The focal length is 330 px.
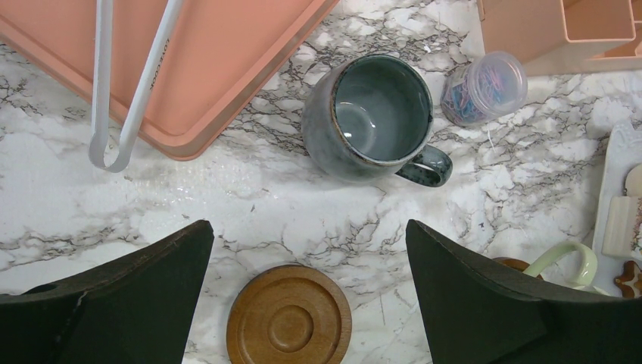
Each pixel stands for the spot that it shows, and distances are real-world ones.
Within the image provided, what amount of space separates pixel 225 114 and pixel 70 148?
12.2 centimetres

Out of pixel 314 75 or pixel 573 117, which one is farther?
pixel 573 117

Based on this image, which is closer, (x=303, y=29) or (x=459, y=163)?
(x=303, y=29)

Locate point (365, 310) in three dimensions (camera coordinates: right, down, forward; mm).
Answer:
(39, 118, 311)

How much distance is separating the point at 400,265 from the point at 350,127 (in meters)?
0.142

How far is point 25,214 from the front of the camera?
0.800ft

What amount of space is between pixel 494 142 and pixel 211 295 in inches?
12.86

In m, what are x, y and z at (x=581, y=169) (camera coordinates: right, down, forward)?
(0.310, -0.020, 0.391)

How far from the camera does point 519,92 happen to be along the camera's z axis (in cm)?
30.2

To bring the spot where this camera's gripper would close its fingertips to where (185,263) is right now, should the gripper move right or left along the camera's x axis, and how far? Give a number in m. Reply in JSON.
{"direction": "left", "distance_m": 0.043}

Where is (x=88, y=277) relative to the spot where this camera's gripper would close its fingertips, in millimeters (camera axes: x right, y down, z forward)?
(-54, 5, -64)

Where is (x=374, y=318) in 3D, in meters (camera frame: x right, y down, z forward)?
(0.048, 0.126, 0.313)

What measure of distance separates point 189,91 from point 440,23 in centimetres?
26.6

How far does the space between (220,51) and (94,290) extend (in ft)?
0.791

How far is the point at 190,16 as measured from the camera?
0.266m

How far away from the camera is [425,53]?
341 millimetres

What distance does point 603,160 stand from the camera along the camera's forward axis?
1.311 ft

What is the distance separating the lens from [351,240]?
311 mm

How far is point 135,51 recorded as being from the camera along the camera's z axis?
0.254m

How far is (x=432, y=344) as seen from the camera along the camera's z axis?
0.378 feet

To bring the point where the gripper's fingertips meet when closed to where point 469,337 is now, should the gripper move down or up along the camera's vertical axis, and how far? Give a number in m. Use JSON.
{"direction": "down", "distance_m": 0.022}

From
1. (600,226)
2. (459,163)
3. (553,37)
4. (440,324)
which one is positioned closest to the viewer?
(440,324)

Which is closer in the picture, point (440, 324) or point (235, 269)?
point (440, 324)

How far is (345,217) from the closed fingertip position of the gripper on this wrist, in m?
0.164

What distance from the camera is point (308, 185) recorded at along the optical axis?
0.991 ft

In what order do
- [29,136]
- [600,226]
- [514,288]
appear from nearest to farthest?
[514,288] < [29,136] < [600,226]

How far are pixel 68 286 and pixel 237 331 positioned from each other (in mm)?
216
